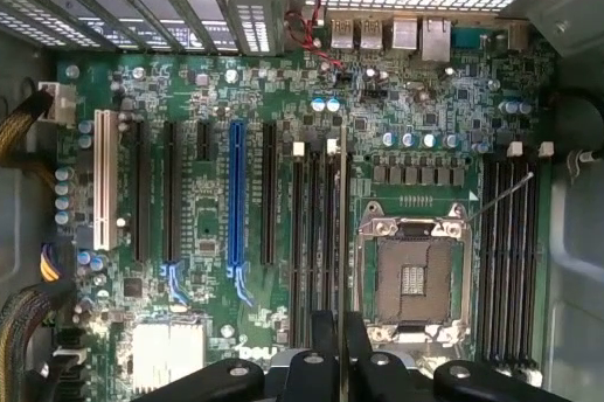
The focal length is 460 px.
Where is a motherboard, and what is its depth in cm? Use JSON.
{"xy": [207, 172], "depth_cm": 29.5}
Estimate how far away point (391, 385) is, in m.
0.095
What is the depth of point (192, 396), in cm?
8.9
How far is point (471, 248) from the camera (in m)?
0.303
